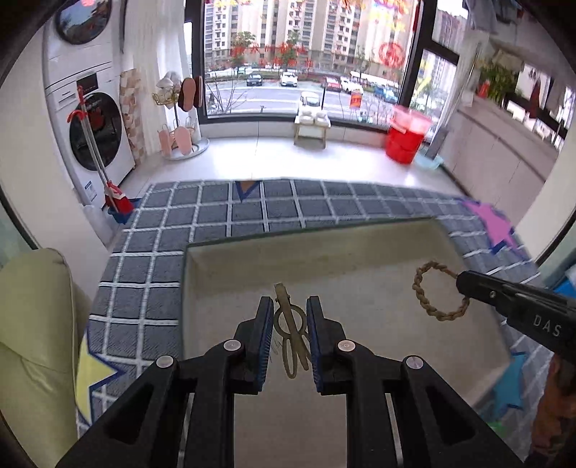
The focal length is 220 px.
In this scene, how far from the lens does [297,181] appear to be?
0.311 m

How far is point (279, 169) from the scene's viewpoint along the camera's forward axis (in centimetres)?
136.8

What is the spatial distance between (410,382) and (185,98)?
5.247 feet

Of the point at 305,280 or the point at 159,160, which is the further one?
the point at 159,160

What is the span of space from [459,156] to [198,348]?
2.181 m

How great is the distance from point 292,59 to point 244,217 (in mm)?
1754

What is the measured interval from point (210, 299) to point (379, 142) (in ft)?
6.736

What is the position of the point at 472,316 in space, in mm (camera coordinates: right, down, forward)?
(215, 83, 186)

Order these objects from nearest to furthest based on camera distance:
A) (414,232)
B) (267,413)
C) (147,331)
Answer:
(267,413) < (147,331) < (414,232)

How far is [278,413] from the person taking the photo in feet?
0.424

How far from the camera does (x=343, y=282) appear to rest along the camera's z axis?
0.208m

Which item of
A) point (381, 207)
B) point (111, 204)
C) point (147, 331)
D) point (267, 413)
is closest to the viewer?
point (267, 413)

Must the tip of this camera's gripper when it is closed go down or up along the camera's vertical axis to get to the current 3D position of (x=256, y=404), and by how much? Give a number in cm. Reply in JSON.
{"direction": "down", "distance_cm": 8.2}

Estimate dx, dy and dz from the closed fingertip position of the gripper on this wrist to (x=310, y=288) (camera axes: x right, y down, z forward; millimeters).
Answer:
(18, 4, 70)

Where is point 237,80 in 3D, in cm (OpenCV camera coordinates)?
(-43.0, -133.3, 138.9)

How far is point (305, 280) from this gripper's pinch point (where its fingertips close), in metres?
0.077

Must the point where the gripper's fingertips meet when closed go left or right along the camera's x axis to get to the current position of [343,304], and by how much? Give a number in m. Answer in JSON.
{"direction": "right", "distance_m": 0.049}

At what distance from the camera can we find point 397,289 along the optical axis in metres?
0.207

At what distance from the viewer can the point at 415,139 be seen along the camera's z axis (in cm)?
143.7

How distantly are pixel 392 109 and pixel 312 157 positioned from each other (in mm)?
880

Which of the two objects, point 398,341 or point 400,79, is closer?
point 398,341

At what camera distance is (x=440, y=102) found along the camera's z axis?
4.591 feet

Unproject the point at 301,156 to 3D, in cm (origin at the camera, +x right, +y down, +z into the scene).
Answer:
(7.9, -64.1, 150.3)

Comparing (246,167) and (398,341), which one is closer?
(398,341)

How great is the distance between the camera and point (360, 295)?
0.656 feet

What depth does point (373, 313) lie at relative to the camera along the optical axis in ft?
0.617

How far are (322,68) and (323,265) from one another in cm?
184.4
